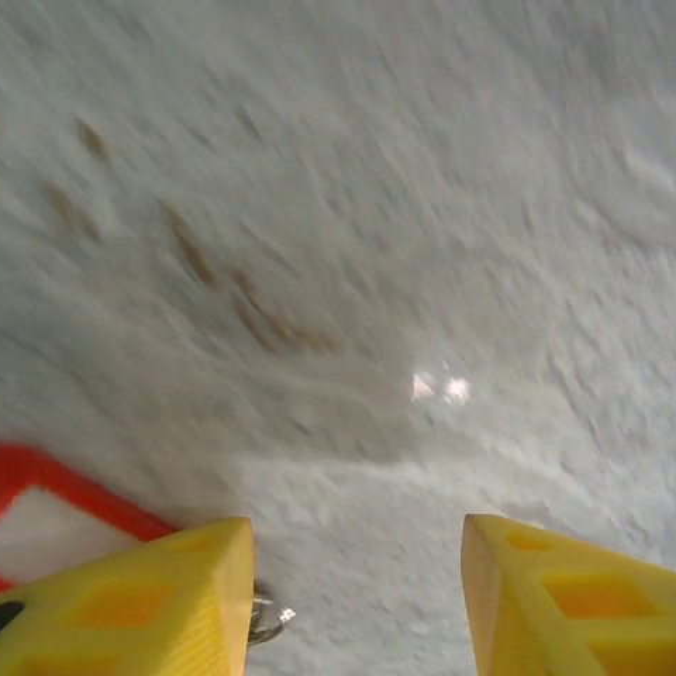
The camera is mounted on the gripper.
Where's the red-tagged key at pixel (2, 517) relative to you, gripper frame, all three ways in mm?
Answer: Left: 56 millimetres, then up: 9 millimetres, then back: 4 millimetres
